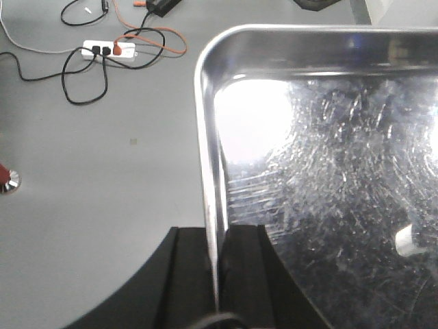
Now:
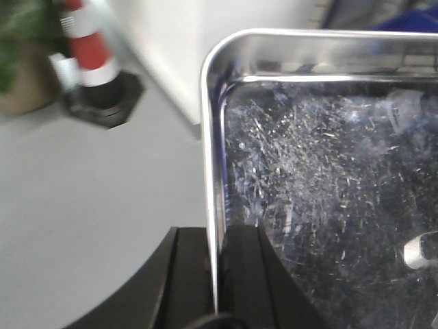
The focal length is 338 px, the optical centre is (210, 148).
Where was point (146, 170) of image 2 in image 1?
[127, 188]
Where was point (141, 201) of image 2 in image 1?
[121, 220]
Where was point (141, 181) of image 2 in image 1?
[122, 199]
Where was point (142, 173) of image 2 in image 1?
[123, 190]
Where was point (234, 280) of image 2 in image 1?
on the gripper
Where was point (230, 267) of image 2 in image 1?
on the gripper
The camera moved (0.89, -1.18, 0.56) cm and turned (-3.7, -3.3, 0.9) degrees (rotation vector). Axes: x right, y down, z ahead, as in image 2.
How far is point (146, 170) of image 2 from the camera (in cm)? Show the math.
Match in image 1: (127, 188)
Lens distortion: small
Without the rotation = (127, 188) rotated by (3.7, 3.3, -0.9) degrees = (148, 167)
Shift in y = 167 - 170 = -3 px, too small to triangulate
Depth ≈ 122.0 cm
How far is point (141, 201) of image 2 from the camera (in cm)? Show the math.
Match in image 1: (121, 220)
Lens distortion: small
Without the rotation = (121, 220) rotated by (3.7, 3.3, -0.9) degrees = (143, 198)
Shift in y = 198 - 201 = -3 px, too small to triangulate
Depth ≈ 115.4 cm
